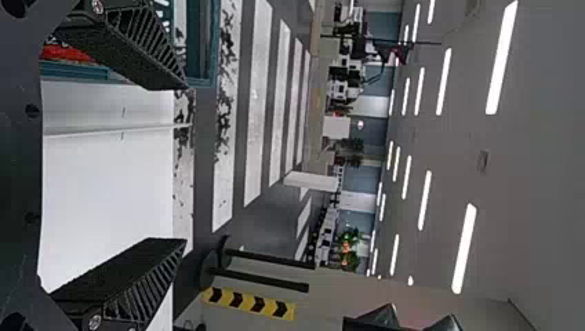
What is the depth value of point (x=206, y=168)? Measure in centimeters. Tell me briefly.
From the viewpoint of this photo, point (x=206, y=168) is 234 centimeters away.

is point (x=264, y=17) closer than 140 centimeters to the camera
No

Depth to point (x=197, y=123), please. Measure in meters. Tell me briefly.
The camera sees point (x=197, y=123) at a depth of 2.14 meters.

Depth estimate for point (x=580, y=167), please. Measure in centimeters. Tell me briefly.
Measured from the camera, point (x=580, y=167) is 212 centimeters away.

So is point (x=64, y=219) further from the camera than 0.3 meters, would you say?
Yes

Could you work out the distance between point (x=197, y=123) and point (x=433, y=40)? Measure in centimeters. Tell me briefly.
The distance from point (x=197, y=123) to point (x=433, y=40) is 685 centimeters.

